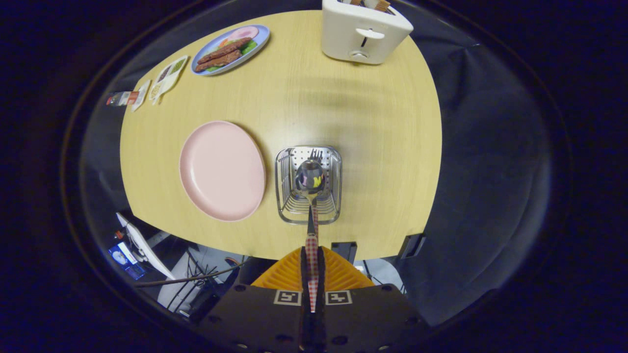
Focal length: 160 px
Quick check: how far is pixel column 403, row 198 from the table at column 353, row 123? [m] approx. 0.198 meters
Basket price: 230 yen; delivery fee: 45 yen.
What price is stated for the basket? 230 yen
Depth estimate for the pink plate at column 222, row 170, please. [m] approx. 0.267 meters
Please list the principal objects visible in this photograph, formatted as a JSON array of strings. ["table", "pink plate", "blue plate with food", "white toaster with bread", "metal wire basket", "metal utensils", "small white divided dish", "gripper"]
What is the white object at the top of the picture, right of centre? A toaster
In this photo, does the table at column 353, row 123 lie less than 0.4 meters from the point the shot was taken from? yes
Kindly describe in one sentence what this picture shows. A wide-angle view from a gripper shows a light wooden table holding a pink plate, a plate of food, a white toaster and a metal basket with utensils.
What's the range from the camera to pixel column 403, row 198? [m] approx. 0.291 meters
